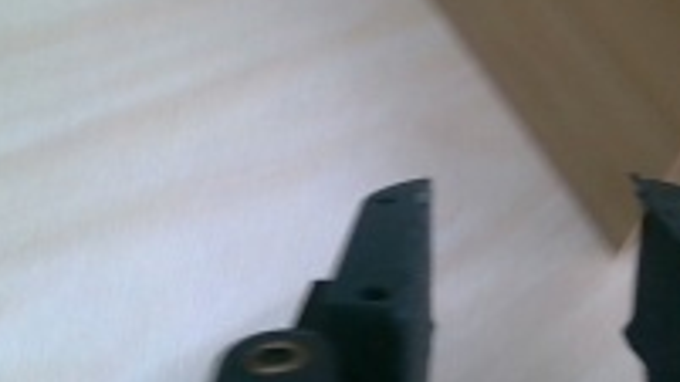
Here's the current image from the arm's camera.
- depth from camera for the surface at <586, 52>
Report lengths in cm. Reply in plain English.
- The camera is separated from the surface at <586, 52> by 14 centimeters.
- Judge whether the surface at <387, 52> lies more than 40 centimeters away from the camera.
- No.
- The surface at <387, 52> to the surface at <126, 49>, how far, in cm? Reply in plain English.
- The distance of the surface at <387, 52> from the surface at <126, 49> is about 6 centimeters.
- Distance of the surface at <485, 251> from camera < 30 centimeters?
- Yes.
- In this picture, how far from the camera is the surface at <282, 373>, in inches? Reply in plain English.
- The surface at <282, 373> has a depth from the camera of 3 inches.
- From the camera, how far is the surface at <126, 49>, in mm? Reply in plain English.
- Seen from the camera, the surface at <126, 49> lies at a depth of 181 millimeters.
